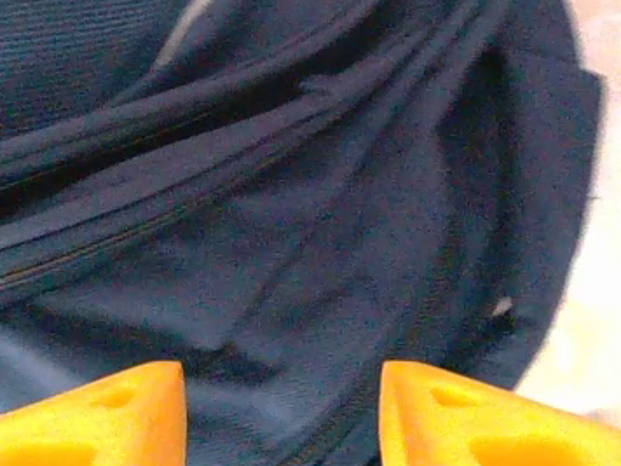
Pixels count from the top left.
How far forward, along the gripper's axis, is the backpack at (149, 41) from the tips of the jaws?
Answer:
13.9 cm
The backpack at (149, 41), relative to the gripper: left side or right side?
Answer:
left
